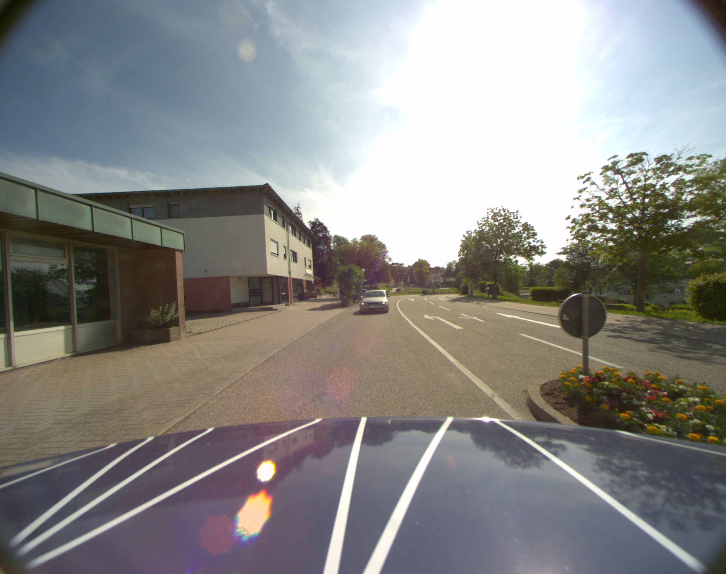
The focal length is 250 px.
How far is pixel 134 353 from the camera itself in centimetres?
699

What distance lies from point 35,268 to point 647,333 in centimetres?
1623

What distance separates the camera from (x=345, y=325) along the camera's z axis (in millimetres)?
11484

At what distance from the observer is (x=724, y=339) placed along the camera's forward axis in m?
6.75

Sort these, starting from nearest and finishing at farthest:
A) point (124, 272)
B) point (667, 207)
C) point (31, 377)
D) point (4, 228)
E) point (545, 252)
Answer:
point (4, 228)
point (31, 377)
point (124, 272)
point (667, 207)
point (545, 252)

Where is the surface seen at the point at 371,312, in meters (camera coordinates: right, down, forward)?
(0.48, 1.50, 16.88)

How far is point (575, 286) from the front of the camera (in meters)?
31.4

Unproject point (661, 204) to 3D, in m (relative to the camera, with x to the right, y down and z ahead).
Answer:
(10.27, -2.94, 8.82)

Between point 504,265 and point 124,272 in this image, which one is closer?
point 124,272

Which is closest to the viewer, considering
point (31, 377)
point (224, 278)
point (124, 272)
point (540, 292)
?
point (31, 377)

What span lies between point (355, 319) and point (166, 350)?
27.4 feet

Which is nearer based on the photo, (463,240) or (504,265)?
(504,265)

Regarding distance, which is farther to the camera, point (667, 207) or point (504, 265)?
point (504, 265)

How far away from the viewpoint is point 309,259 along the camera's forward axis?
34.9 meters

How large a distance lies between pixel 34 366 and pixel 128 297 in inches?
105

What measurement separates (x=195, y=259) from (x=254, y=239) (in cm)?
451

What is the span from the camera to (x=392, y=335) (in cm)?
892

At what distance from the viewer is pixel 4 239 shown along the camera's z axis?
509cm

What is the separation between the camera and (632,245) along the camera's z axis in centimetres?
1004

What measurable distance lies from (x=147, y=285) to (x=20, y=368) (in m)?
3.27

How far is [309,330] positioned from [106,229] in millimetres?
6430

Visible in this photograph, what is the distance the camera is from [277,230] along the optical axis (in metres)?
21.9

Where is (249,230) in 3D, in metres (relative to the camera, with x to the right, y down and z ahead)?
(-8.49, -4.42, 18.93)
